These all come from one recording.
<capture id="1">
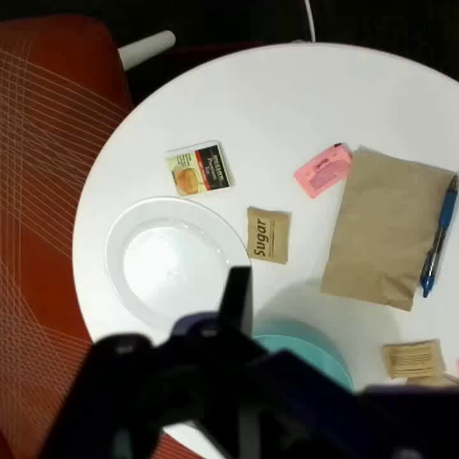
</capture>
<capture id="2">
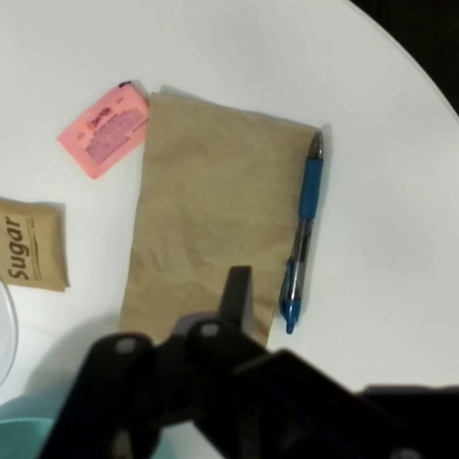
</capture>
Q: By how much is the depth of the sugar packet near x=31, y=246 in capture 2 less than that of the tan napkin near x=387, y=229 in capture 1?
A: 18.5 centimeters
